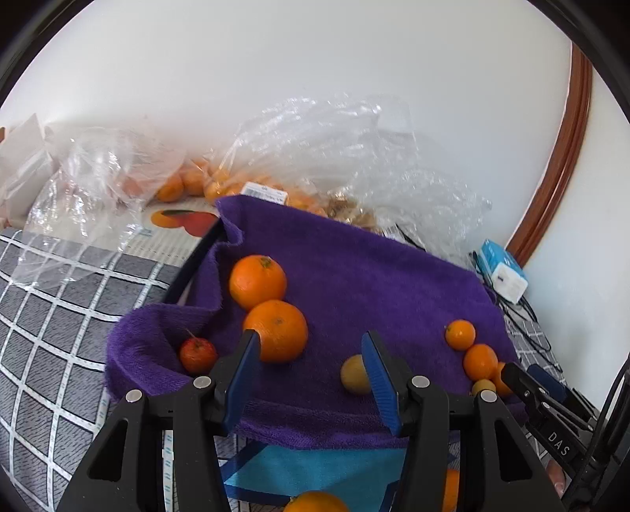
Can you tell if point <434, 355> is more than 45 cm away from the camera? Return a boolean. false
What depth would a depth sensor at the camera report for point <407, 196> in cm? approx. 33.1 cm
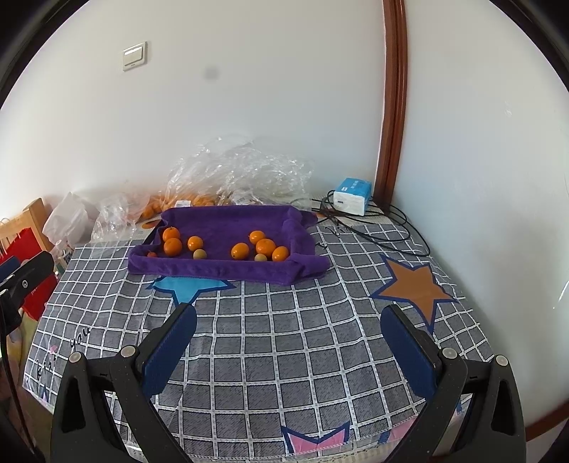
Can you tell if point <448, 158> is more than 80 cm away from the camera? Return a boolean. false
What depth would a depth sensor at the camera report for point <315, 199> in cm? approx. 66.0 cm
